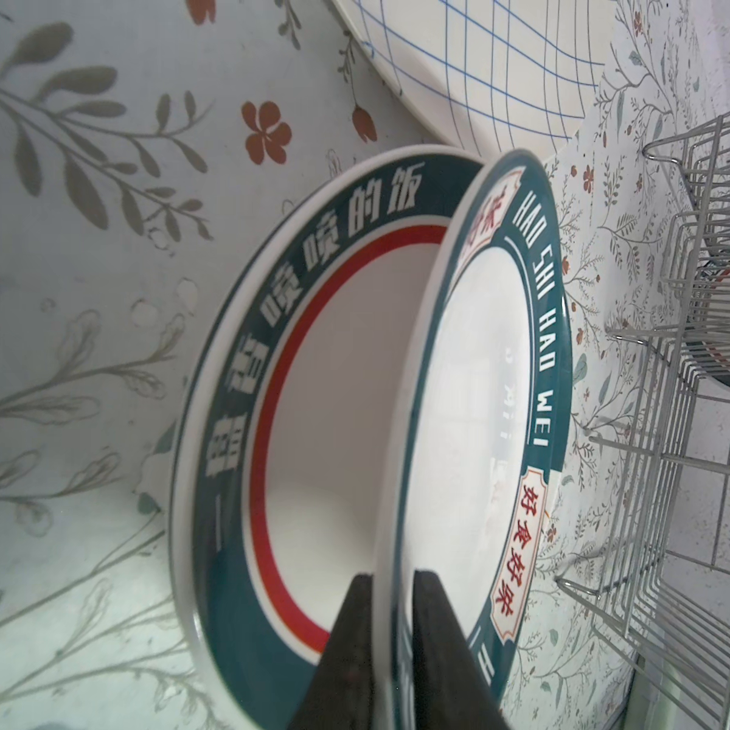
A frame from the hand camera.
Query: Relative to the hand, does the plate located at (x=493, y=69) fall on the left or right?
Result: Should be right.
Query: In image space from the wrist cam, does the gripper go up or down toward the plate located at (x=493, y=69)?
Result: Head up to aim at the plate located at (x=493, y=69).
